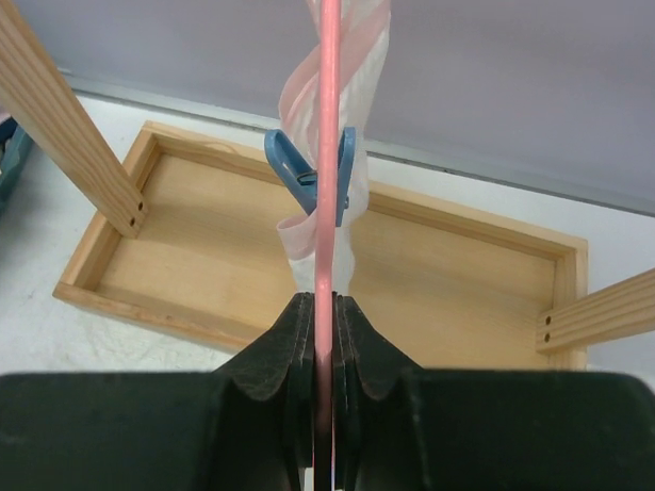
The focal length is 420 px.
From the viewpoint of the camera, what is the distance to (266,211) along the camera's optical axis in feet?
1.749

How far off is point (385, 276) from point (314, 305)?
1.298ft

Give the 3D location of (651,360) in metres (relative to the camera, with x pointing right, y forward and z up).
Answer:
(0.398, 0.512, -0.141)

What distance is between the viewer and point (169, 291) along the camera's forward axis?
486 millimetres

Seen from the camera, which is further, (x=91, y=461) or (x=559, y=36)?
(x=559, y=36)

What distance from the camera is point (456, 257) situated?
53.4 cm

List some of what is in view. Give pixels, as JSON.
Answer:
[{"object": "pink hanger", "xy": [327, 96]}]

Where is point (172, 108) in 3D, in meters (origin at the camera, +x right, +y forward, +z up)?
(-0.222, 0.592, 0.196)

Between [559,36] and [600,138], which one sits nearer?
[559,36]

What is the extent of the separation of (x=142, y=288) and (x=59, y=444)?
0.496 m

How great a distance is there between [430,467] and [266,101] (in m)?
0.596

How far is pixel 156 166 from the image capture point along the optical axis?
54.0 cm

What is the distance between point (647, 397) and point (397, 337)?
47.1 cm

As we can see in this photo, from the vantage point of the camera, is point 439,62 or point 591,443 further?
point 439,62

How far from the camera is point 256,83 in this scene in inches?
21.55

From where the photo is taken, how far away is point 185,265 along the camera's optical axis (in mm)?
499

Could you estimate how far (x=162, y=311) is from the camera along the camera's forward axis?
0.477 m

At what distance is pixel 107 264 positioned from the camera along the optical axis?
48.5 cm
